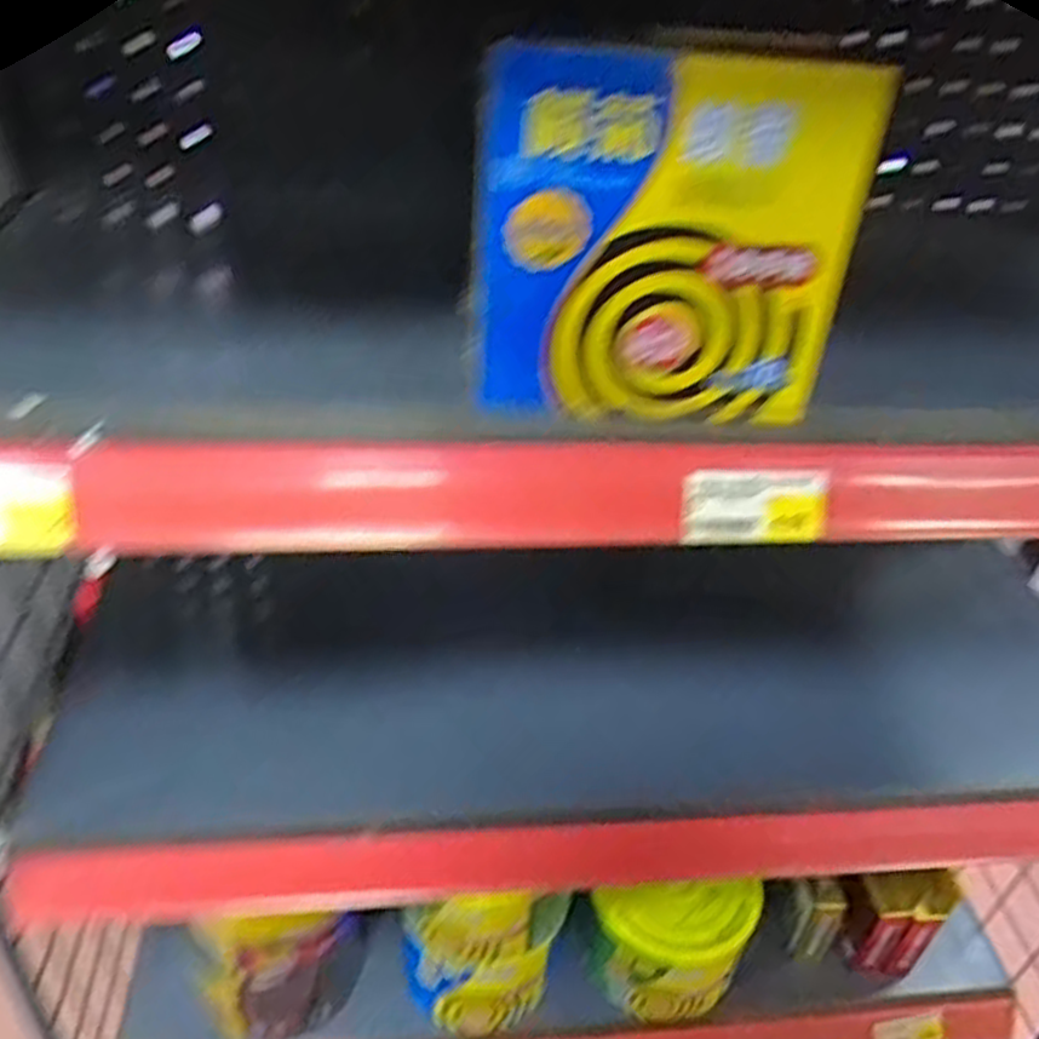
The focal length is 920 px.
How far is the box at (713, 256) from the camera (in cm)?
35.7
